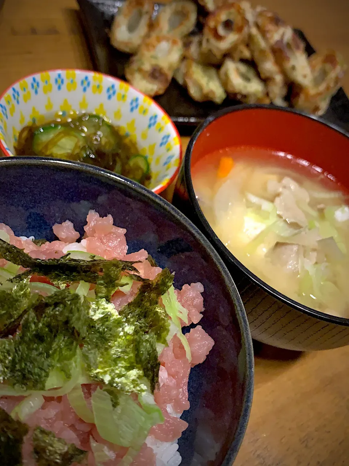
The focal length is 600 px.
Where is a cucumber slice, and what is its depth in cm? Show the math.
Location: (58, 142)
Edge pixels: (33, 142), (84, 141)
Size in pixels = √((84 − 33)² + (142 − 141)²) = 51 px
True size ≈ 2.8 cm
Distance from the camera = focal length × true size / size in pixels = 600 × 2.8 / 51 = 32.9 cm
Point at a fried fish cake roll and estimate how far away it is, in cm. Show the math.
Location: (285, 47)
Edge pixels: (262, 9), (308, 85)
Size in pixels = √((308 − 262)² + (85 − 9)²) = 89 px
True size ≈ 6.0 cm
Distance from the camera = focal length × true size / size in pixels = 600 × 6.0 / 89 = 40.4 cm
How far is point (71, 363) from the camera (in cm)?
23.2
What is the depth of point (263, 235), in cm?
30.3
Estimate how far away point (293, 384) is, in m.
0.30
